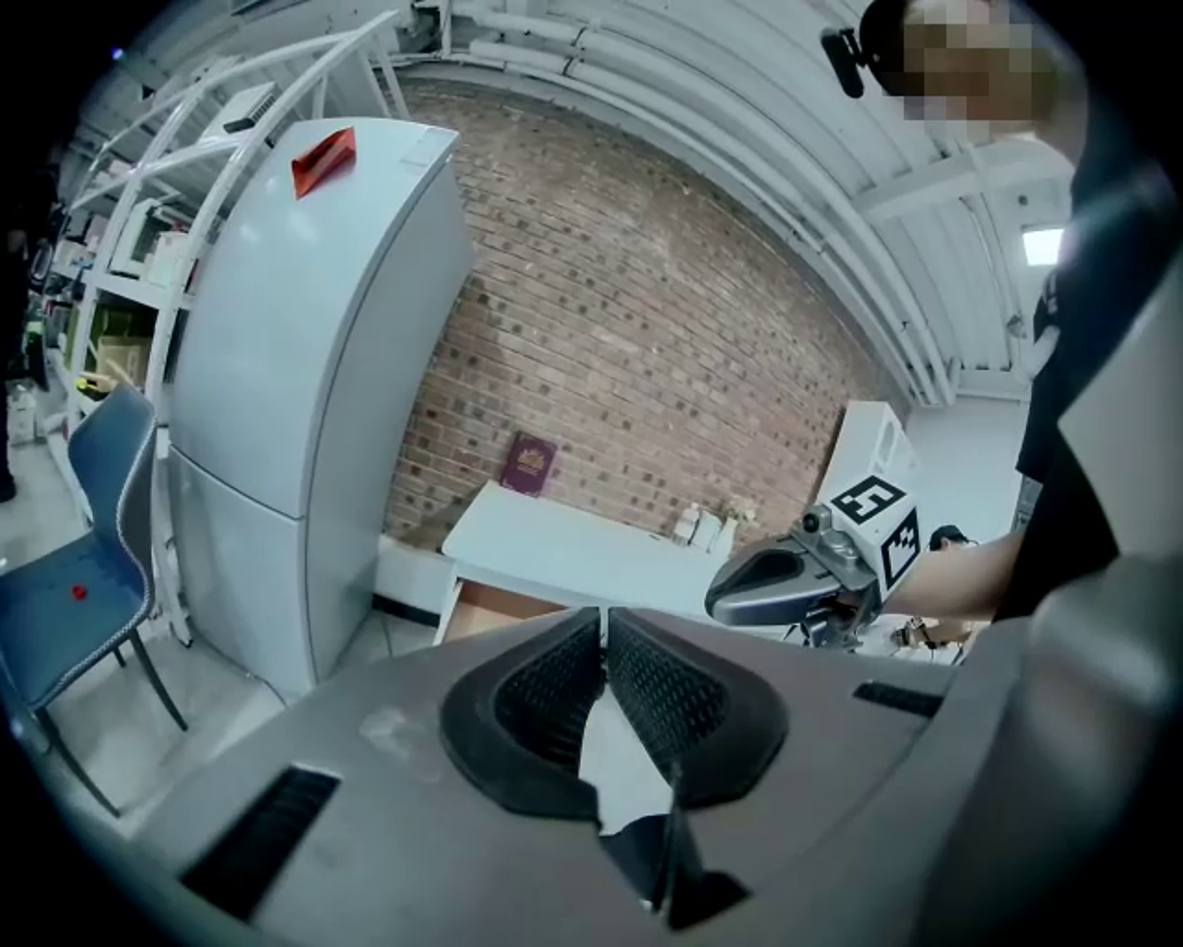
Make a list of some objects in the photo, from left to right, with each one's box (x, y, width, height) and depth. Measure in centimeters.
- red paper: [501, 433, 54, 63]; 103.0 cm
- white bottle: [673, 503, 28, 43]; 121.0 cm

